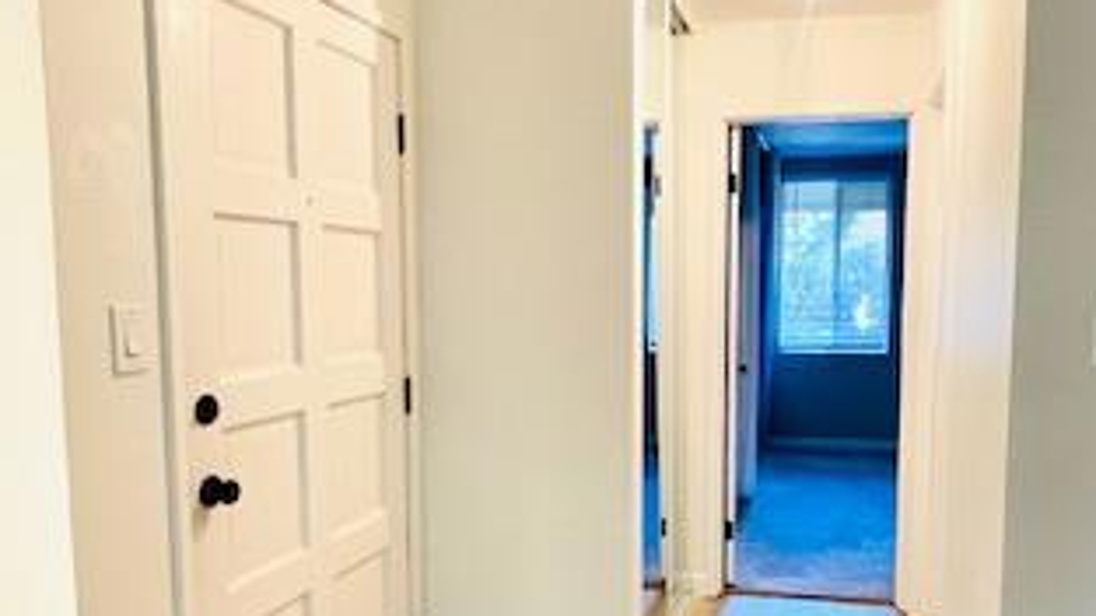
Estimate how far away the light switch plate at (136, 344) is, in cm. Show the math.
Edge pixels: (130, 304), (136, 373)
Physical span ≈ 12.1 cm
Apparent span = √((136 - 130)² + (373 - 304)²) = 69 px
Focal length ≈ 950 px
Depth = focal length × physical span / apparent span = 950 × 12.1 / 69 = 166.6 cm
